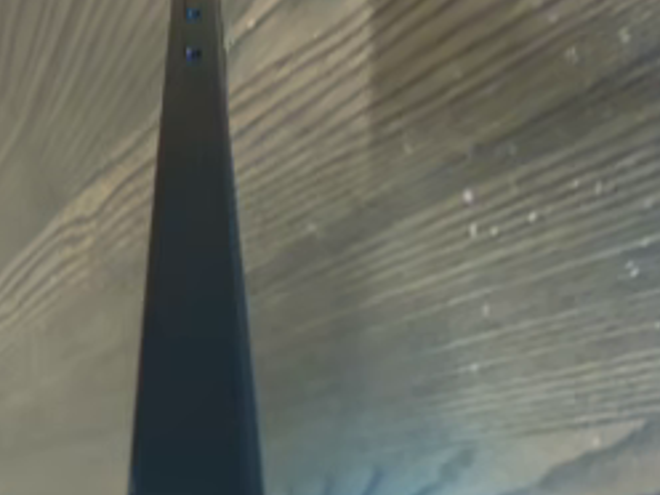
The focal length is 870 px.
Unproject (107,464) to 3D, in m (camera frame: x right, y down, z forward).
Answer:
(-0.137, 0.134, 0.517)

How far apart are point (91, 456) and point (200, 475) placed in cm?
49.4

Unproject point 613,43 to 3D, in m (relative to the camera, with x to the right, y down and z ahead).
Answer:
(0.065, -0.047, 0.210)

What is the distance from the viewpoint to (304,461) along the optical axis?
376 millimetres

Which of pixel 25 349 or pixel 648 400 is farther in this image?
pixel 25 349

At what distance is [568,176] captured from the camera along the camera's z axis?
0.23 m

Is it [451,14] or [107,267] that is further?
[107,267]

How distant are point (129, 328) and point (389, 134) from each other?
0.688ft

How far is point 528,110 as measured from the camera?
23.1 cm

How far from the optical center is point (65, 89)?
36.2 cm

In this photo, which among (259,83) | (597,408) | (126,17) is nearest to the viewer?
(597,408)

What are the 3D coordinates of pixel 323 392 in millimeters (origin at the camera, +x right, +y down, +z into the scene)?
(-4, 58, 344)

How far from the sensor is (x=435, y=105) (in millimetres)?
248

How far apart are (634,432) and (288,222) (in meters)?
0.13

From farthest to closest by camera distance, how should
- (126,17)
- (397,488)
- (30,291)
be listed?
(30,291) > (397,488) > (126,17)

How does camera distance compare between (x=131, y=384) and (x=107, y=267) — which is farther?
(x=131, y=384)

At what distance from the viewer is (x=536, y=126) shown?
232 mm

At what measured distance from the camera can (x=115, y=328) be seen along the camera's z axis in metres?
0.43

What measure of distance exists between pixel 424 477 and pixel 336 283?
0.08 metres

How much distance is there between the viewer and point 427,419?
1.021 ft

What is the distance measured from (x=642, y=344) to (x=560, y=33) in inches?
3.41

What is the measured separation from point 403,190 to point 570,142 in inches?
2.26

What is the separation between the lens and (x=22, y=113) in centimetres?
39.3
